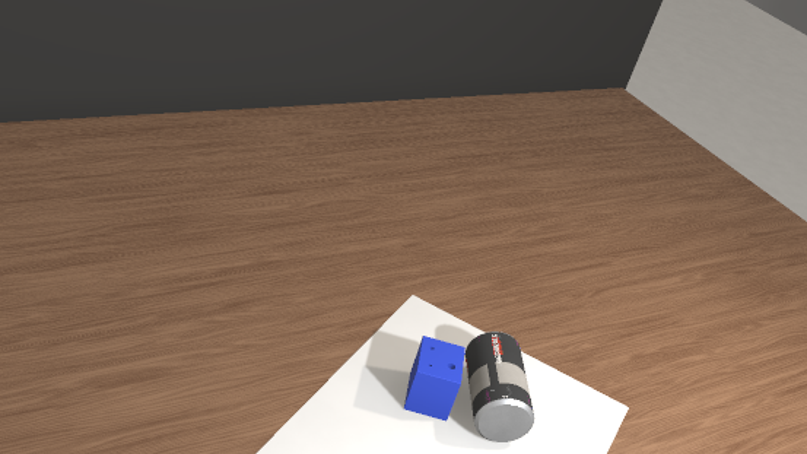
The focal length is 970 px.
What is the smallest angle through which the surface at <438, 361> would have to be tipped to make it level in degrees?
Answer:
0
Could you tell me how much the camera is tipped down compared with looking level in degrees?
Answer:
32
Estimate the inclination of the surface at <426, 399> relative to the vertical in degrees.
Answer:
0
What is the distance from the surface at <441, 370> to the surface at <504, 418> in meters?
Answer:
0.086
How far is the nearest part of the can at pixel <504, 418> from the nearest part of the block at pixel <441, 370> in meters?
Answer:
0.011
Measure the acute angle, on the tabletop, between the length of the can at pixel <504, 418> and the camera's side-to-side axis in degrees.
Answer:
88
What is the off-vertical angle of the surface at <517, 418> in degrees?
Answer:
0
